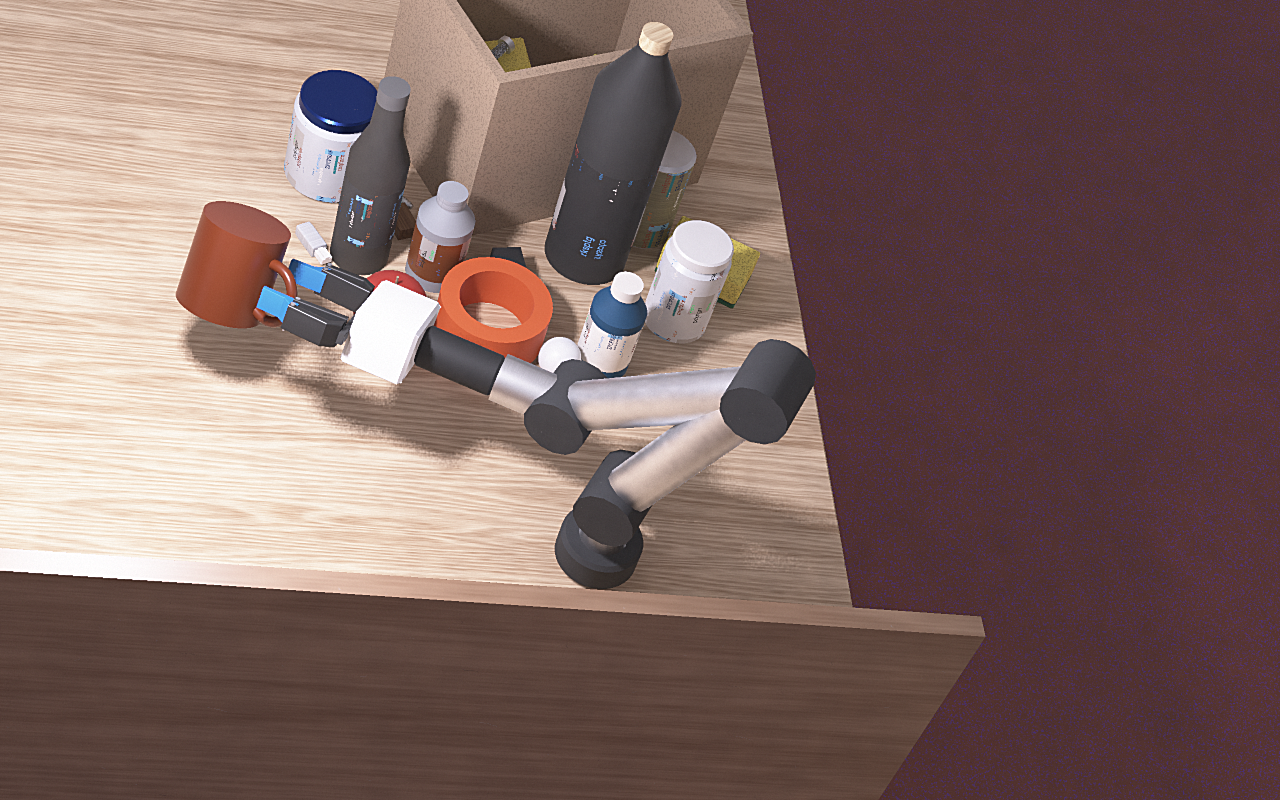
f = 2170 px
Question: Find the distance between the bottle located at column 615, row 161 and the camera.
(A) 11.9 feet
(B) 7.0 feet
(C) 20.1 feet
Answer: (B)

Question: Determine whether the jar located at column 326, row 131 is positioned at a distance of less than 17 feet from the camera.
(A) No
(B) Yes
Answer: (B)

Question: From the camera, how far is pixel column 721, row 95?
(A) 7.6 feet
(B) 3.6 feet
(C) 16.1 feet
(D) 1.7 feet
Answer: (A)

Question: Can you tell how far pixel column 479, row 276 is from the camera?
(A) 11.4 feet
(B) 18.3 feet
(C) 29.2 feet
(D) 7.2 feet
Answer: (D)

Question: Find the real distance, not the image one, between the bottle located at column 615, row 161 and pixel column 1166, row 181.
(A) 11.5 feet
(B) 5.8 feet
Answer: (B)

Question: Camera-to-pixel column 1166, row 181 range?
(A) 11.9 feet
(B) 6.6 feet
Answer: (A)

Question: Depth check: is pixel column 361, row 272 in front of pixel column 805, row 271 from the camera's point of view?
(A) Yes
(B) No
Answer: (A)

